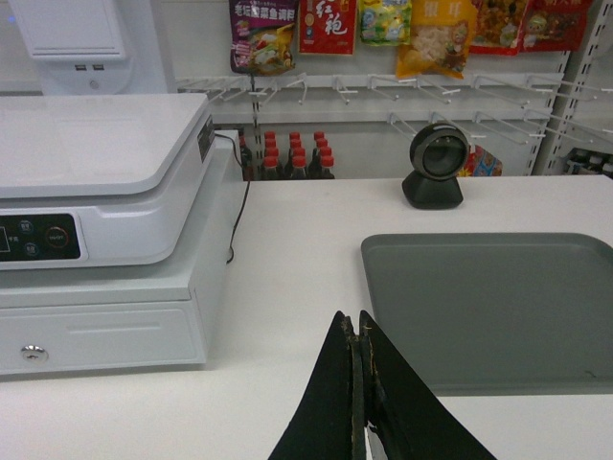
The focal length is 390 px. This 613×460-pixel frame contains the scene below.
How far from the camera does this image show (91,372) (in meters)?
0.366

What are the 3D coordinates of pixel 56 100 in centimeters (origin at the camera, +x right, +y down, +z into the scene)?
(-33.9, -17.7, 50.1)

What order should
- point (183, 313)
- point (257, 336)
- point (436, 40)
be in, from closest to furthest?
point (183, 313)
point (257, 336)
point (436, 40)

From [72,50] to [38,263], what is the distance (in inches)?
14.39

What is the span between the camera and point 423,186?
2.122 ft

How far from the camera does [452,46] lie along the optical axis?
1002 mm

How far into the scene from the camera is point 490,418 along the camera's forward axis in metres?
0.336

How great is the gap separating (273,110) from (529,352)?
3.007 feet

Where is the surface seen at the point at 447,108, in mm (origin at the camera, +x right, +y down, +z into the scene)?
(381, -374, 1134)

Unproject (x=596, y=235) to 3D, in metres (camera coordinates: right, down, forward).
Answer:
(0.425, -0.001, 0.590)

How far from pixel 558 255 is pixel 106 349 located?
0.562 meters

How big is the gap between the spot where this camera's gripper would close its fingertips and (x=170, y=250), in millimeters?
254

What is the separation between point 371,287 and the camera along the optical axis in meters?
0.467

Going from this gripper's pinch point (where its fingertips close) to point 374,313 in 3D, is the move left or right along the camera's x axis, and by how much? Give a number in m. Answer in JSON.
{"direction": "right", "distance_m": 0.056}

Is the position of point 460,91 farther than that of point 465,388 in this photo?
Yes

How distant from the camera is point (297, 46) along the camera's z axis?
1.001 meters

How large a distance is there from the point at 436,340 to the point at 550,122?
109.1 cm

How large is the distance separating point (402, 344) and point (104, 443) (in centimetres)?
28.2

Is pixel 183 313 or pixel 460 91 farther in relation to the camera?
pixel 460 91

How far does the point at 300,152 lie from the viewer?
968 millimetres

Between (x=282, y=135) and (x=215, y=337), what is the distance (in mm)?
832

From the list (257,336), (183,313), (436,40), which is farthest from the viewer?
(436,40)

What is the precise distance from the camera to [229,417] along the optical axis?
0.331m

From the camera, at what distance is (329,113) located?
1.118 meters

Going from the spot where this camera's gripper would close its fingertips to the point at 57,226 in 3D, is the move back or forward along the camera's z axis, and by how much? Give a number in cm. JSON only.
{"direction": "forward", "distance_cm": 18.2}

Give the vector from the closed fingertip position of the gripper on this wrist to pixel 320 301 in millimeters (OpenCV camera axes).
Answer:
(-5, 54, 359)

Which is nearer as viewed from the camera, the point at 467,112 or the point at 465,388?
the point at 465,388
